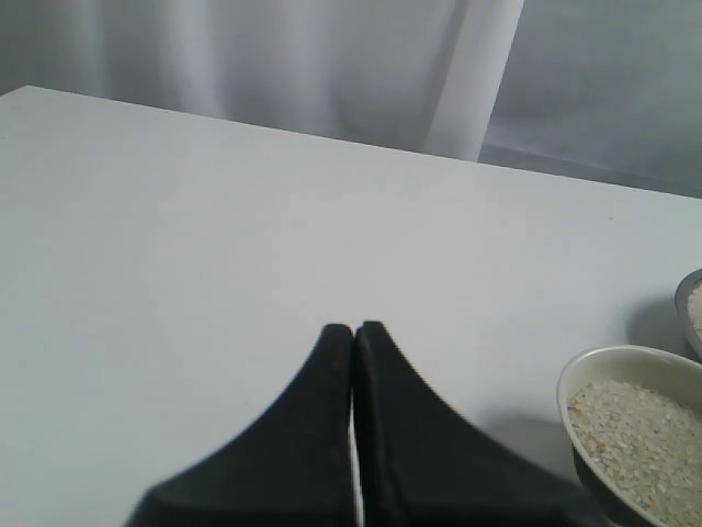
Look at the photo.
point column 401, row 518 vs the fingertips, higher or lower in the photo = lower
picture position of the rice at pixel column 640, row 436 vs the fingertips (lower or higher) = lower
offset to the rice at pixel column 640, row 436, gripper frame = 0.157 meters right, 0.134 meters down, 0.141 meters forward
